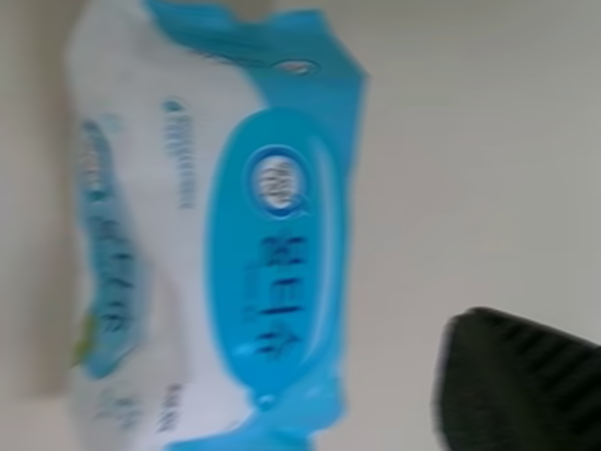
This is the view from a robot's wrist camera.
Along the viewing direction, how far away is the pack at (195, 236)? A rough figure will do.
~170 mm.
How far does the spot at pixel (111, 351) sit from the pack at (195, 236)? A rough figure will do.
~39 mm.
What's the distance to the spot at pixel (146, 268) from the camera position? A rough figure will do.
~168 mm.
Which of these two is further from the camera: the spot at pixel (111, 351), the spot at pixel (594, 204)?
The spot at pixel (594, 204).
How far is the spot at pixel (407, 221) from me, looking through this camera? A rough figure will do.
~298 mm.
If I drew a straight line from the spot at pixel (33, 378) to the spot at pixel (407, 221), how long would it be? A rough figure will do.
~161 mm.
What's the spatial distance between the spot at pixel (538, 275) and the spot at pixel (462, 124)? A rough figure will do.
~95 mm.
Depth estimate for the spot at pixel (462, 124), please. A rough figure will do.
~310 mm.
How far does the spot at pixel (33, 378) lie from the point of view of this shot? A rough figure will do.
~209 mm.
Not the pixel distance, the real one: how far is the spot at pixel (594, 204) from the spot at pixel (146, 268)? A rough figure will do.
~280 mm.
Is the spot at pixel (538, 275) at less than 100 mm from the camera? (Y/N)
N.
